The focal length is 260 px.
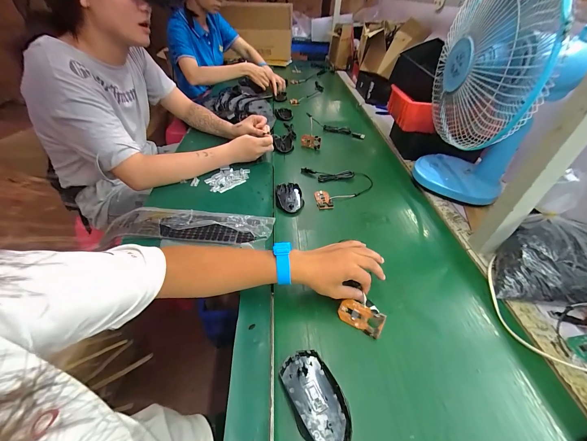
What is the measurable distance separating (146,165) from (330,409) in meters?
0.65

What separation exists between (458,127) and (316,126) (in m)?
0.51

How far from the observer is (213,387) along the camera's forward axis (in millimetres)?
1088

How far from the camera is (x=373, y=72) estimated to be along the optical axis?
1.25m

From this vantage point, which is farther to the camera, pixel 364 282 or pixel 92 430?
pixel 364 282

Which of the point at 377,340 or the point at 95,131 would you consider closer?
the point at 377,340

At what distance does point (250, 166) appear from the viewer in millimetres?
756

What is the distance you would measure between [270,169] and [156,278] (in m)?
0.49

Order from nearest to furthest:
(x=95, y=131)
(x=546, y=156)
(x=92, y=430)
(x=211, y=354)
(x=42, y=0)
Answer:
1. (x=92, y=430)
2. (x=546, y=156)
3. (x=95, y=131)
4. (x=42, y=0)
5. (x=211, y=354)

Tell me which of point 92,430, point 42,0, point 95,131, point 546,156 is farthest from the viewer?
point 42,0

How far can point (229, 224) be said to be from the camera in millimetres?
545

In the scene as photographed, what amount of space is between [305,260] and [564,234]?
1.604ft

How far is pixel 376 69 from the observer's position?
1252 millimetres

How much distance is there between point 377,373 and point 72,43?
3.617ft

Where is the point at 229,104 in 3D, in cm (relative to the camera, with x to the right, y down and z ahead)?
(-24.5, -44.6, 100.2)

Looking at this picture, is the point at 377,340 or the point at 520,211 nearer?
the point at 377,340

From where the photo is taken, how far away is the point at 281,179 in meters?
0.72

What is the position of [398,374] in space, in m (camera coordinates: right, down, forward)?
(0.148, 0.216, 0.366)

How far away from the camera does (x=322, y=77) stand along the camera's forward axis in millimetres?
1726

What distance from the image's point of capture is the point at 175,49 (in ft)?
3.73

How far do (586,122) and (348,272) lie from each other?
1.245 feet

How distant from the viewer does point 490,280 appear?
483 mm

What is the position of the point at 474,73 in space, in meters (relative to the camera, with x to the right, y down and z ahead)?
(0.349, -0.283, 0.502)
